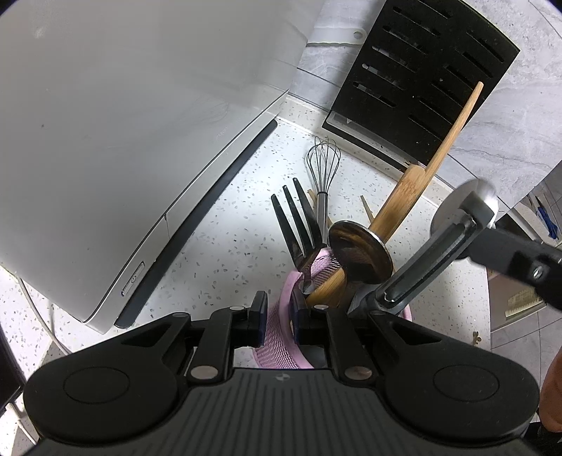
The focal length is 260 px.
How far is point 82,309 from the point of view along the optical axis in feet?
0.364

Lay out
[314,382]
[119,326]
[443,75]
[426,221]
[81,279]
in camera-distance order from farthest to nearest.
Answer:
[426,221], [443,75], [119,326], [81,279], [314,382]

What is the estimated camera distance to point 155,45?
0.069 m

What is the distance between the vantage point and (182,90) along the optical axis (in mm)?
112

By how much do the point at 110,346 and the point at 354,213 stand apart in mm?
306

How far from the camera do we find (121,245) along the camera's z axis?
13.3 cm

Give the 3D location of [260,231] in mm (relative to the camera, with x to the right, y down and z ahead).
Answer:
(-22, -3, 269)

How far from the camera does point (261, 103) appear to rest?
256 millimetres

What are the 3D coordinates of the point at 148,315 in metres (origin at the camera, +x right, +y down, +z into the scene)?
(-0.113, 0.068, 0.194)

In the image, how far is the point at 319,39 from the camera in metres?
0.273

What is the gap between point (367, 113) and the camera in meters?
0.292

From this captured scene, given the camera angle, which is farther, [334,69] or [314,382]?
[334,69]

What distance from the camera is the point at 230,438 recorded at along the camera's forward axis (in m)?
0.040

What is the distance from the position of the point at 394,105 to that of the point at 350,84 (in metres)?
0.061

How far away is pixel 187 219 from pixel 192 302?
0.272 ft

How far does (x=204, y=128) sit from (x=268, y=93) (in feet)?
0.431

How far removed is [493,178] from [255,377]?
1.522 feet

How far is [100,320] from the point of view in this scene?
138 mm

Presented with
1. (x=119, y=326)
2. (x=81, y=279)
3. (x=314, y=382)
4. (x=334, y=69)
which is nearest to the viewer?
(x=314, y=382)

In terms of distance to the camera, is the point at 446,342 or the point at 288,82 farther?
the point at 288,82

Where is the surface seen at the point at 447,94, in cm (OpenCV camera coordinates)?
(19.5, -16.5, 23.0)

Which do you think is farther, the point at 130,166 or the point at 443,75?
the point at 443,75

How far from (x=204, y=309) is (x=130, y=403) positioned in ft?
0.565
